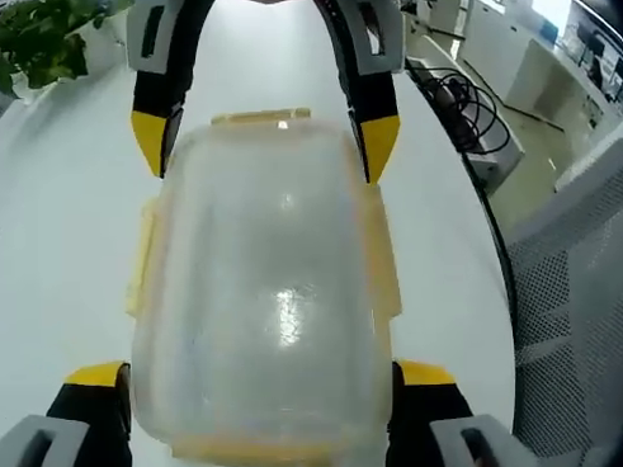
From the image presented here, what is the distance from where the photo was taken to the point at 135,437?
0.120m

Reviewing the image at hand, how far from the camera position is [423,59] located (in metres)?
0.510

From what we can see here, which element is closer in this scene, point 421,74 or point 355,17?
point 355,17

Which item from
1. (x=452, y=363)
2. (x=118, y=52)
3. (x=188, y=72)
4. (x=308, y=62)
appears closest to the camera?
(x=188, y=72)

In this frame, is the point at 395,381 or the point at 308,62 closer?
the point at 395,381

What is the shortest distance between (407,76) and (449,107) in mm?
180

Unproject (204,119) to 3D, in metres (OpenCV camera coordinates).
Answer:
(-0.111, -0.124, 0.256)

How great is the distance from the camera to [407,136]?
0.813ft

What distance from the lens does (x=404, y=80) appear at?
305 millimetres

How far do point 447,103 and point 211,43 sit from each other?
45.0 cm

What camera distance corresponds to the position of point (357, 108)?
11.5 centimetres

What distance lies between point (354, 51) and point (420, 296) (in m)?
0.155

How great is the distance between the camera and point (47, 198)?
216 millimetres

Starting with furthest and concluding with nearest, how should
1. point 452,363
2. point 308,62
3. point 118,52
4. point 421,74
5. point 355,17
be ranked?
point 421,74, point 118,52, point 308,62, point 452,363, point 355,17

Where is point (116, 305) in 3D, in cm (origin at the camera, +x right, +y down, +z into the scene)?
(-15.1, 5.6, 16.5)

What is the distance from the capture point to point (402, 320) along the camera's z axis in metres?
0.168

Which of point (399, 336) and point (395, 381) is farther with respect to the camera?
point (399, 336)

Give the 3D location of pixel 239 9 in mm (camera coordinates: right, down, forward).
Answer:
(-148, -537, 459)

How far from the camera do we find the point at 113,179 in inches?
8.73

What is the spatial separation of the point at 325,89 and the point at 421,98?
0.405 ft

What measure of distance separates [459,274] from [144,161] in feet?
1.006

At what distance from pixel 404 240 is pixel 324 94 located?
18.6cm

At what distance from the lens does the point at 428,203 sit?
0.211 m
